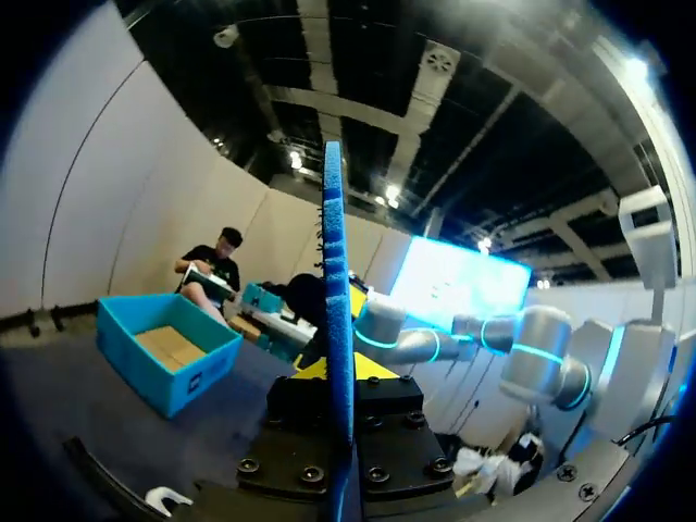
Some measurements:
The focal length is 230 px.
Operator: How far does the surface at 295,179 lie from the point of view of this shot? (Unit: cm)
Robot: Roughly 590.4 cm from the viewpoint.
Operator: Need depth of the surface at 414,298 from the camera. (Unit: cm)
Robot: About 177.6 cm.
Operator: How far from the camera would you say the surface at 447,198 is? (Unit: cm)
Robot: The depth is 504.6 cm.
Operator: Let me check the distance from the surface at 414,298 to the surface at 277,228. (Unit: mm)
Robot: Roughly 1718 mm.
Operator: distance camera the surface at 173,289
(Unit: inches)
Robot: Maybe 80.5 in.
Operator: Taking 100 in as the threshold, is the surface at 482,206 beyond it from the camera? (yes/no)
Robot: Yes
